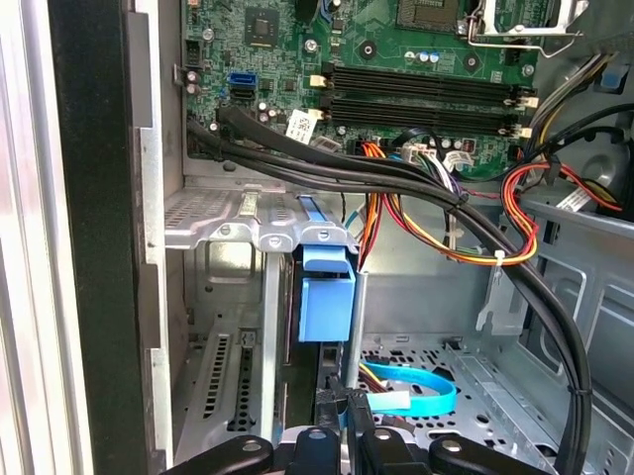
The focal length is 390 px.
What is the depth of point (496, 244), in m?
0.227
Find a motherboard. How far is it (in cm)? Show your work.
Pixel: (381, 68)
Edge pixels: (183, 84), (533, 90)
Size in the image = √((533 - 183)² + (90 - 84)²) = 350 px
Physical size ≈ 23.7 cm
Distance = focal length · physical size / size in the image = 390 · 23.7 / 350 = 26.4 cm
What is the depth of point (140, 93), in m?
0.117
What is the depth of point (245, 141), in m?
0.258
